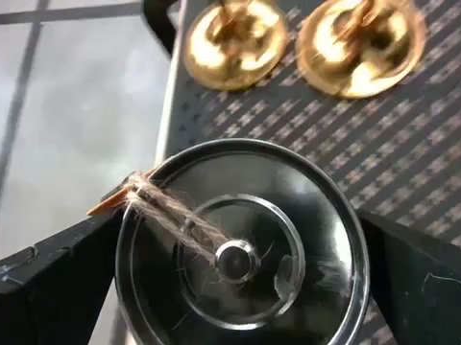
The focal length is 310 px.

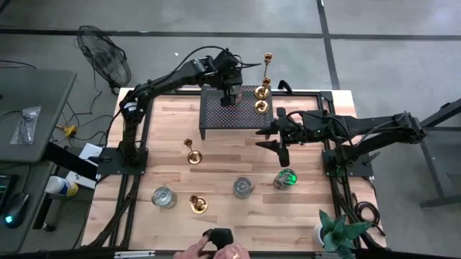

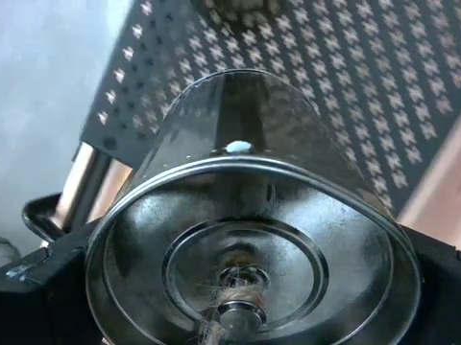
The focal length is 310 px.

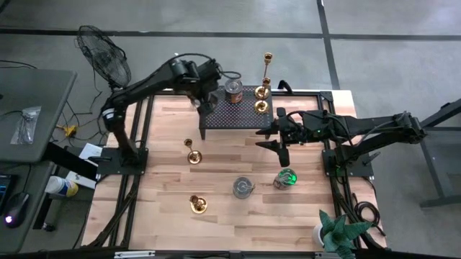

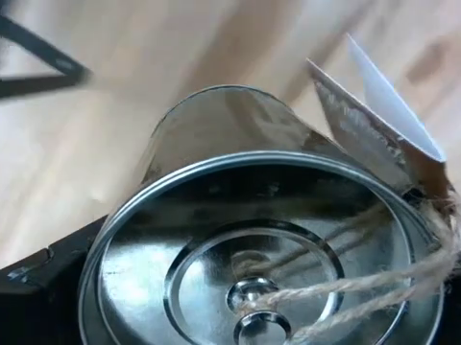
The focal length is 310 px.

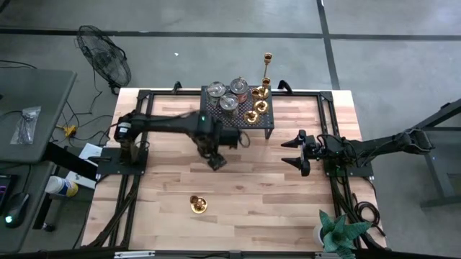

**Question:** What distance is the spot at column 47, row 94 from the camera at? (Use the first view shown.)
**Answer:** About 1.47 meters from the camera.

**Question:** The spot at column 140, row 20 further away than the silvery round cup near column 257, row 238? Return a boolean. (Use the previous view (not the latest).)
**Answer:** true

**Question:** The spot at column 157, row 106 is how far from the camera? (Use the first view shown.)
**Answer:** Its depth is about 1.32 meters.

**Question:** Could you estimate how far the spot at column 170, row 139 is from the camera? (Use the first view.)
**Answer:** 0.20 meters.

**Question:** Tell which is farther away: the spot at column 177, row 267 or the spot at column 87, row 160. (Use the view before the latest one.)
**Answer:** It's the spot at column 87, row 160.

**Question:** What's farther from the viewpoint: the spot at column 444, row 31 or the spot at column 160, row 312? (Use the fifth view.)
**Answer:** The spot at column 444, row 31 is further away.

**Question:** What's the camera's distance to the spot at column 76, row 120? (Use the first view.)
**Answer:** Somewhere near 1.40 meters.

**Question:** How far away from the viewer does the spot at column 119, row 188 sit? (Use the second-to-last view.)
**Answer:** Approximately 0.29 meters.

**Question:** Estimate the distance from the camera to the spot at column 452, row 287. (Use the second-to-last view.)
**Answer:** I'd estimate 0.07 meters.

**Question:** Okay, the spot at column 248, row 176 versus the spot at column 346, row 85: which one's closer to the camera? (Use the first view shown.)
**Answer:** Looks like the spot at column 248, row 176.

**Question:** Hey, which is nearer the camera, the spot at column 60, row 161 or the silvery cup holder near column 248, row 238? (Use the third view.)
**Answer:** The silvery cup holder near column 248, row 238 is in front.

